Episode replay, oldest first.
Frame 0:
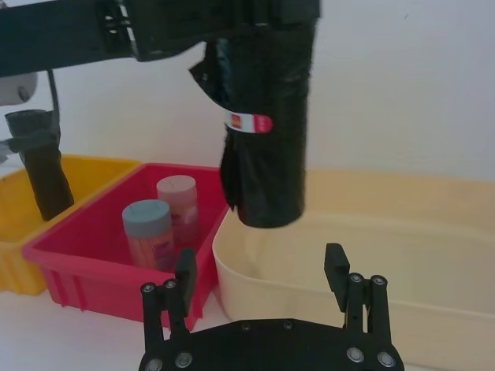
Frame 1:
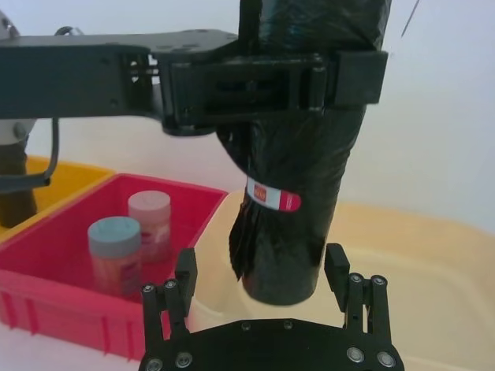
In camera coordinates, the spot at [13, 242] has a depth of 30 centimeters.
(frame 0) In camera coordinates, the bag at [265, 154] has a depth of 18 centimeters.
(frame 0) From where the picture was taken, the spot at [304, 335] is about 11 centimeters away.
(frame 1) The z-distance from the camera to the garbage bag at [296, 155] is 13 centimeters.
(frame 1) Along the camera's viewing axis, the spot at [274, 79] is 11 centimeters out.
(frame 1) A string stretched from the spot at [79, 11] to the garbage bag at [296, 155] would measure 50 centimeters.
